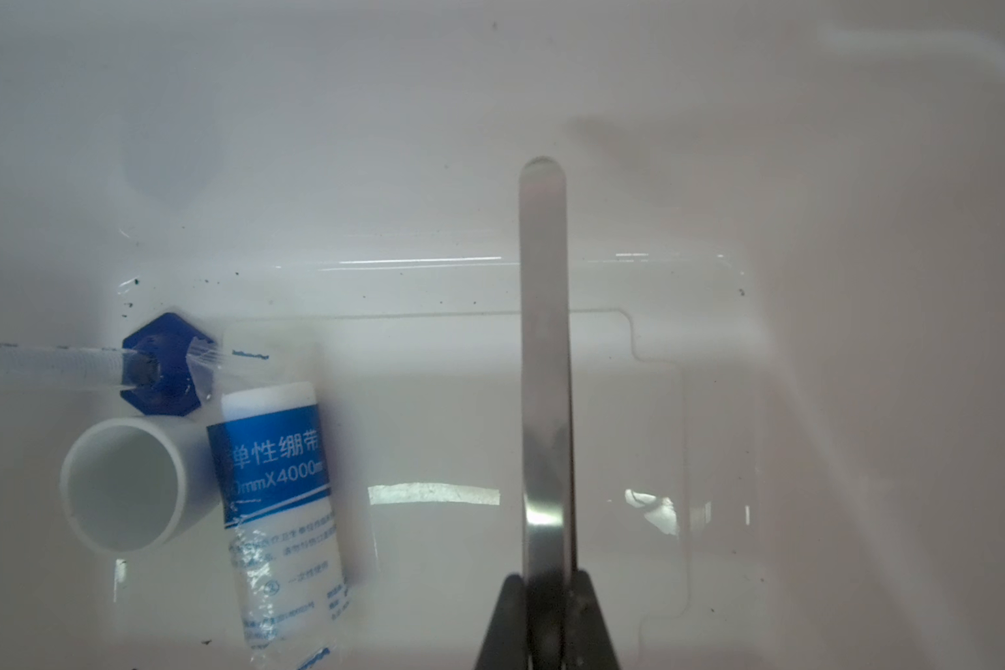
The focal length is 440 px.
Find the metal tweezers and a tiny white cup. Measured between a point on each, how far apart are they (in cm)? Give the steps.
Metal tweezers: pixel (548, 637), depth: about 8.0 cm
Tiny white cup: pixel (139, 488), depth: about 16.1 cm
Gap in the image plane: about 15.0 cm
Depth gap = 16.1 - 8.0 = 8.1 cm
Total distance = sqrt(gap in the image plane^2 + depth gap^2) = sqrt(15.0^2 + 8.1^2) = 17.0 cm
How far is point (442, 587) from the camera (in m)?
0.181
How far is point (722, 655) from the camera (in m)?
0.176
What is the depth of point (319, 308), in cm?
18.3
